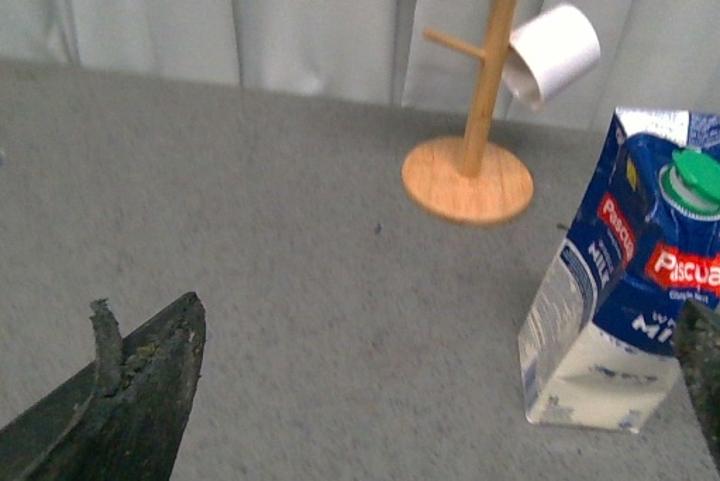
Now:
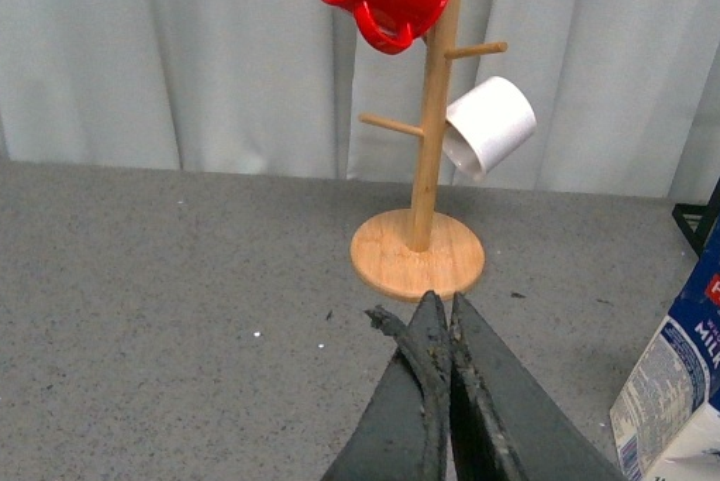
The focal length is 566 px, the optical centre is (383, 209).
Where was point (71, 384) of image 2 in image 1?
[138, 268]
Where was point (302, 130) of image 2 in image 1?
[361, 53]
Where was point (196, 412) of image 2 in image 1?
[250, 303]
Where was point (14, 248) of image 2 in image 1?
[86, 146]
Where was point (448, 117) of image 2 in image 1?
[512, 42]
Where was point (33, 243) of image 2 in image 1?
[103, 143]
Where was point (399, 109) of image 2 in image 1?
[460, 36]
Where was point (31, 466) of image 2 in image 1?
hidden
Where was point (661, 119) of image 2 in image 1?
out of view
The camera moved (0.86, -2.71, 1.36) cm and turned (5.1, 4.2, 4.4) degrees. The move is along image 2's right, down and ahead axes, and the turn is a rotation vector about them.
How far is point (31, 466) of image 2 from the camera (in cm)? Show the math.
In image 1: hidden, so can't triangulate
Depth ≈ 35.8 cm
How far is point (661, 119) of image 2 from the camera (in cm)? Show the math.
In image 1: out of view, so can't triangulate
Depth ≈ 63.1 cm
